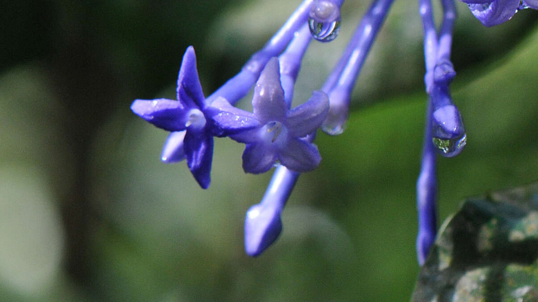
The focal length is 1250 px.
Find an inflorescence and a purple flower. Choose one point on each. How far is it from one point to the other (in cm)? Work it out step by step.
Inflorescence: pixel (320, 10), depth ~ 13.1 cm
Purple flower: pixel (188, 121), depth ~ 12.4 cm
Gap across the image ~ 1.7 cm
Depth gap = 13.1 - 12.4 = 0.7 cm
Total distance = sqrt(gap across the image**2 + depth gap**2) = sqrt(1.7**2 + 0.7**2) = 1.8 cm
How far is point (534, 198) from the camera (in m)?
0.146
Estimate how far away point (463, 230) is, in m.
0.138
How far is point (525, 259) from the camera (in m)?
0.138
